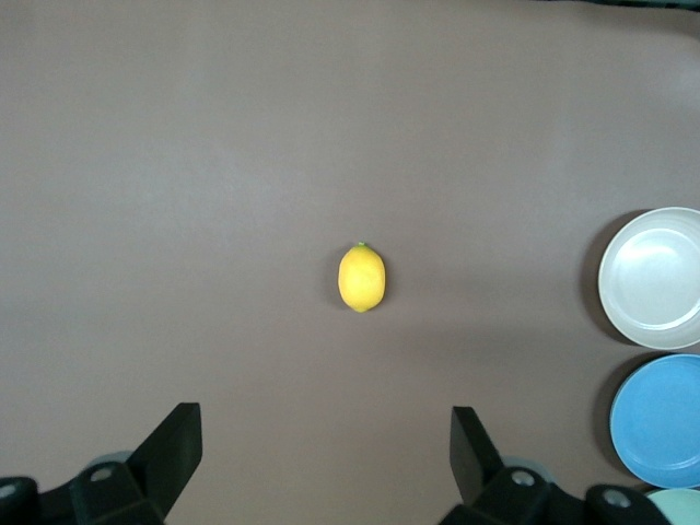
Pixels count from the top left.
Query: What planar nudge makes the fingers point straight at the lemon (centimeters)? Reply in plain English.
Result: Needs 2.0 cm to the right and 2.1 cm up to point at the lemon.
Query: What's the forward offset of the lemon from the fingertips along the tool axis (centimeters)? Reply in plain English.
Result: 38.5 cm or so.
